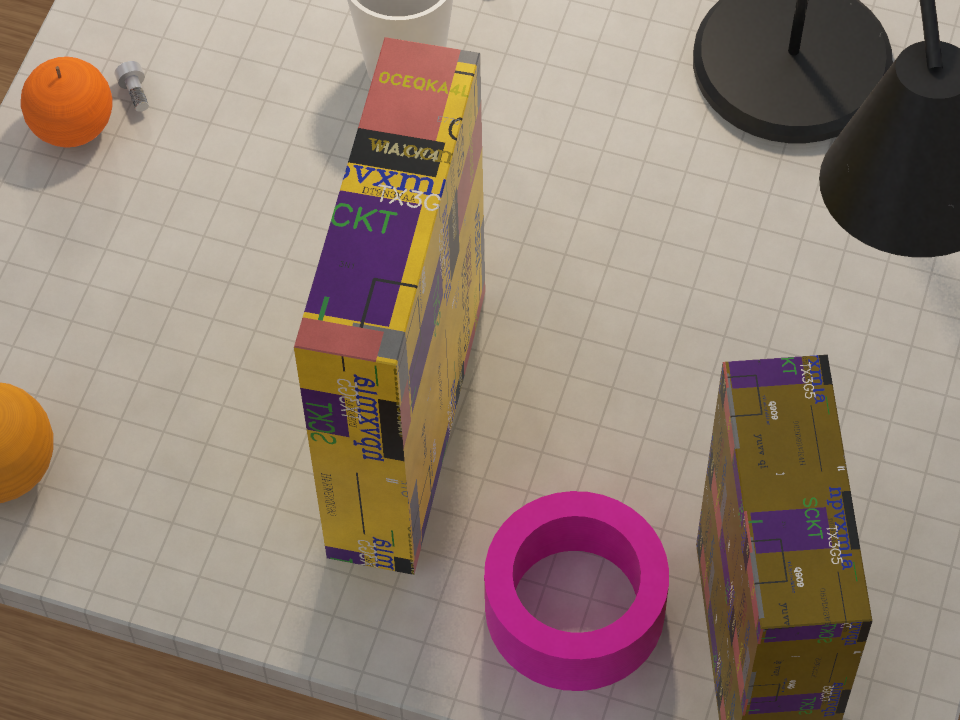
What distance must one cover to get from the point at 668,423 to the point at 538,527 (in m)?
0.136

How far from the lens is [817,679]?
1.296m

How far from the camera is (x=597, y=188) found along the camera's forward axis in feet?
5.382

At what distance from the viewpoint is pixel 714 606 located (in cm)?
143.0

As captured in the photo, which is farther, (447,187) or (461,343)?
(461,343)

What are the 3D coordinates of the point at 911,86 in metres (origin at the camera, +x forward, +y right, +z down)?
(1.228, 0.217, -0.138)

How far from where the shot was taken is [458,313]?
1485mm

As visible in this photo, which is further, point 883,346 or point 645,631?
point 883,346

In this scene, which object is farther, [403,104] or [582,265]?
[582,265]

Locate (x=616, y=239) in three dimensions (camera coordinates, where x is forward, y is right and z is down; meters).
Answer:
(1.620, 0.091, -0.080)

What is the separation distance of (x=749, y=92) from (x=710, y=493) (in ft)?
1.183

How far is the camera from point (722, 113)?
165.9 centimetres

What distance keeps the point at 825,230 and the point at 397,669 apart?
419 millimetres

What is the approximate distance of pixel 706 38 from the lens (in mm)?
1680

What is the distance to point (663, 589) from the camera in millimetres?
1439

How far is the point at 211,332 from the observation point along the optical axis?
5.209ft

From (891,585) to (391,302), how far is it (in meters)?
0.395
